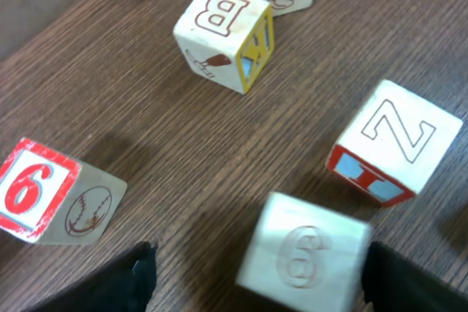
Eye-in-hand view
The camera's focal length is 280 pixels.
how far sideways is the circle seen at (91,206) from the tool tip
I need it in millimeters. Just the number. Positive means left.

+66

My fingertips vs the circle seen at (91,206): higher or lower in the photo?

lower

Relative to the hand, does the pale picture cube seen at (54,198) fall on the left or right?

left

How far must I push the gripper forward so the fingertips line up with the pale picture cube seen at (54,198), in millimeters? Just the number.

8

